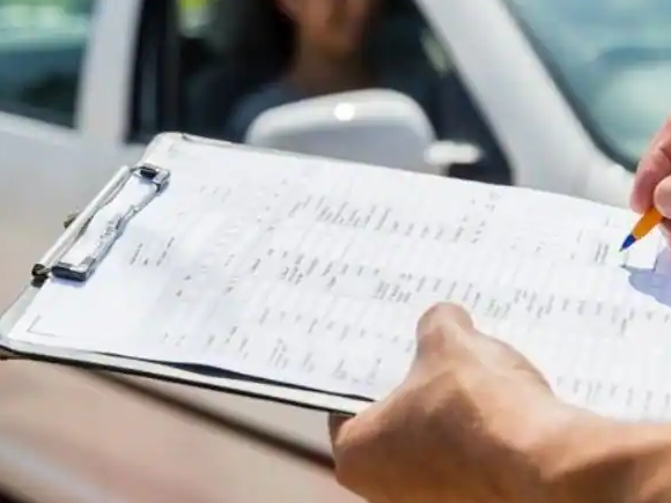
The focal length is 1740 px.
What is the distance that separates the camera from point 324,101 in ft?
8.53

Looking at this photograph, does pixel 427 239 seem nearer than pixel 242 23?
Yes

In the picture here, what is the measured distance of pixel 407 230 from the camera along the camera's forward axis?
62.1 inches

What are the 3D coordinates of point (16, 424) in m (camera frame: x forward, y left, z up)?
(3.60, 0.66, -0.36)

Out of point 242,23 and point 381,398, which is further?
point 242,23

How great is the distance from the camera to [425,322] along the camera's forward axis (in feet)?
4.39

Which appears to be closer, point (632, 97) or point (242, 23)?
point (632, 97)

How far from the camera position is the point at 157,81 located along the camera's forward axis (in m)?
3.31

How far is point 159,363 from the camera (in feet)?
4.62

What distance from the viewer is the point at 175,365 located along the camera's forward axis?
1399mm

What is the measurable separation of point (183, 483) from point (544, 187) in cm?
99

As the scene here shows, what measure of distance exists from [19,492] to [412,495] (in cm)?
253

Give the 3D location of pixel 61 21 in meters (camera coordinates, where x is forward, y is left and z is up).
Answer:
(3.67, 0.58, 0.49)

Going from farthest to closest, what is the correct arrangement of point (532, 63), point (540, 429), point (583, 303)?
point (532, 63), point (583, 303), point (540, 429)

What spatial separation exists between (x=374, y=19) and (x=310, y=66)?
27cm

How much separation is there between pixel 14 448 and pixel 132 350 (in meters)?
2.28

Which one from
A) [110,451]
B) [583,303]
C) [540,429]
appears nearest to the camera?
[540,429]

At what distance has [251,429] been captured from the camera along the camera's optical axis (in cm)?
288

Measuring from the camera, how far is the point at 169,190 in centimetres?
164

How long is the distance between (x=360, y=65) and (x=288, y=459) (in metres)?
0.76

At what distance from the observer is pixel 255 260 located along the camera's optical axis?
151 centimetres

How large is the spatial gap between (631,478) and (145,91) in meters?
2.34

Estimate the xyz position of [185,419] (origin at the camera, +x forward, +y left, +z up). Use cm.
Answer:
(305, 26, -30)
